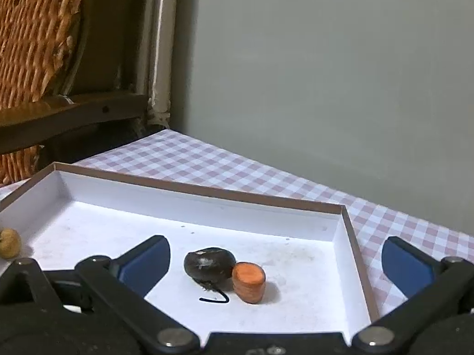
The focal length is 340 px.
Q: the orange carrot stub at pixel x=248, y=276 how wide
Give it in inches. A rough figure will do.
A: I'd put it at 1 in.
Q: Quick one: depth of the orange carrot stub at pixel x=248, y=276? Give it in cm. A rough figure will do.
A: 25 cm from the camera.
